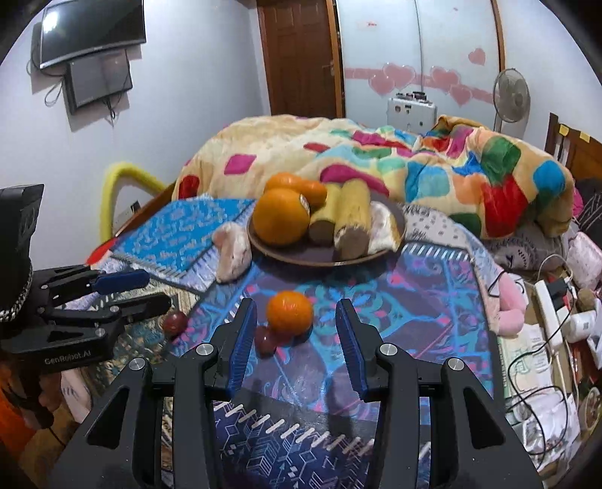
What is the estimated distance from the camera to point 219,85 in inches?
64.77

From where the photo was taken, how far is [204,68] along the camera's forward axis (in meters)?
1.394

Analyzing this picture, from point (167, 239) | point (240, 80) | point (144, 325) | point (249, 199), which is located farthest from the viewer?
point (240, 80)

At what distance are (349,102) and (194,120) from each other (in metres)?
1.300

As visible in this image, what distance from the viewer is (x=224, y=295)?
8.66 inches

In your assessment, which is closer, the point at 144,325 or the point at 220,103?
the point at 144,325

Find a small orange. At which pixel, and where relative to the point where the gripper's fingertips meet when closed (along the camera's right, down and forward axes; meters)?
(289,312), offset (-0.004, 0.009, 0.034)

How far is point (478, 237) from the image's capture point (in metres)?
0.418

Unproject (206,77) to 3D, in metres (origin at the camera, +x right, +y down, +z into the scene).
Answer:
(-0.737, -1.449, 1.462)

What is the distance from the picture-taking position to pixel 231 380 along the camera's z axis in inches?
2.62

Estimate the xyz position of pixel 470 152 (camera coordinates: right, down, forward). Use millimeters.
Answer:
(559, -307, 533)

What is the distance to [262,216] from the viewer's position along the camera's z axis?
0.239 m

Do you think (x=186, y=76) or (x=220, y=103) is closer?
(x=186, y=76)

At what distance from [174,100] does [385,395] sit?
184.2 centimetres

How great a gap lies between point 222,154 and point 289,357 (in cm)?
69.1

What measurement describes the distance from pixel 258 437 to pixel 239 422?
0.017 meters

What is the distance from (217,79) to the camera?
62.69 inches

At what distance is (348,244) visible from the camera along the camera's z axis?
0.687 ft
